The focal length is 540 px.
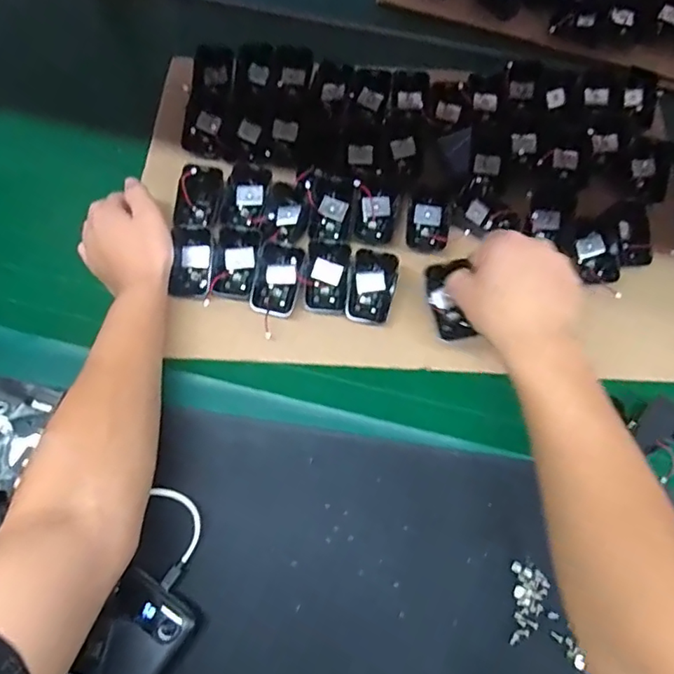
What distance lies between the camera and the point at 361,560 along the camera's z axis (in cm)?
43.9

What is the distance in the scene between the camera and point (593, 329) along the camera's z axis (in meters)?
0.520

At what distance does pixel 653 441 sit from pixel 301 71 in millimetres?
545

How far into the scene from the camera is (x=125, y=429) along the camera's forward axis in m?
0.397

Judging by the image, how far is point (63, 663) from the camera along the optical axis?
31.5 centimetres

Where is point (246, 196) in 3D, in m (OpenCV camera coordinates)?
(-0.095, -0.148, 0.565)

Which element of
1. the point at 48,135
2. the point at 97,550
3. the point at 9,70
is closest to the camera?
the point at 97,550

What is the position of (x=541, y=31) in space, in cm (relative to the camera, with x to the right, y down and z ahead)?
(25.8, -38.5, 67.6)

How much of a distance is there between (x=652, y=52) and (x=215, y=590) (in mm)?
764

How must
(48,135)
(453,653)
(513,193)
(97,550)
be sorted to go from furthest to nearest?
1. (48,135)
2. (513,193)
3. (453,653)
4. (97,550)

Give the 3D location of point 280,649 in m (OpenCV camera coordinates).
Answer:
(-0.043, 0.241, 0.413)

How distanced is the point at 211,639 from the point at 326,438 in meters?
0.179

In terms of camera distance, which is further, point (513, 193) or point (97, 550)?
point (513, 193)

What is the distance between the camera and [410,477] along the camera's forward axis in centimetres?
46.0

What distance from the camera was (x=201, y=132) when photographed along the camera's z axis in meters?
0.591

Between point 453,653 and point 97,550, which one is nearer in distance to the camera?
point 97,550

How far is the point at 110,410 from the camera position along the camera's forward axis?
0.395 m

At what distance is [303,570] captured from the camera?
0.438m

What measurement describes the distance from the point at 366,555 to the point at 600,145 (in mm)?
509

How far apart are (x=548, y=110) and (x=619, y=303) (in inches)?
9.93

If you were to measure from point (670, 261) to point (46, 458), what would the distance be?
1.952 feet

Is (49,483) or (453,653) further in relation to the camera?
(453,653)

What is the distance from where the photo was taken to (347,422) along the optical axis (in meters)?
0.480
